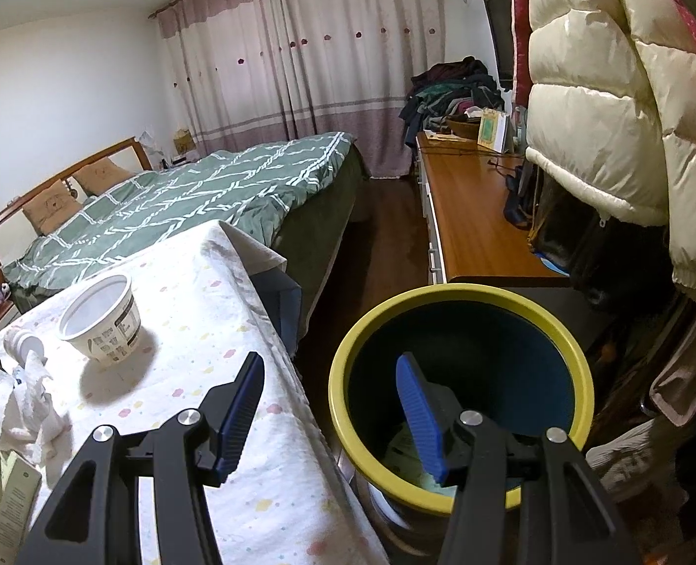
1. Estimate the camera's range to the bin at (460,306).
about 0.310 m
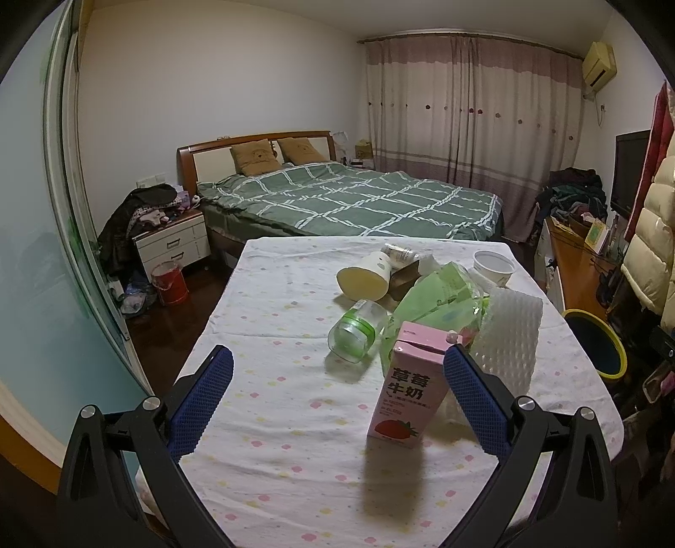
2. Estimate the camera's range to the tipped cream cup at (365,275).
about 0.394 m
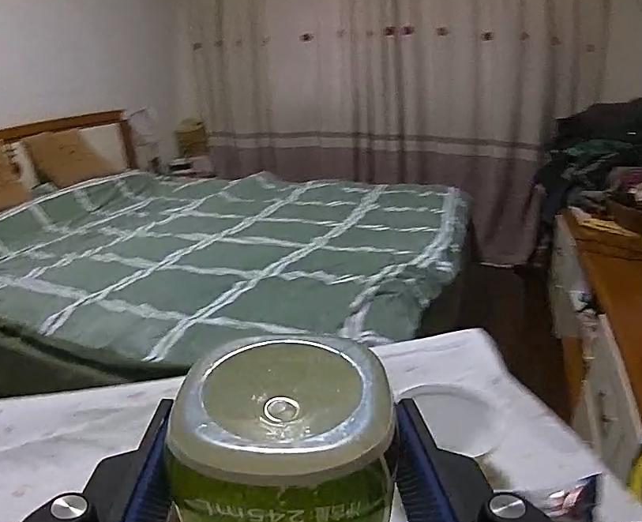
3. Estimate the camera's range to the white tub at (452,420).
about 0.349 m
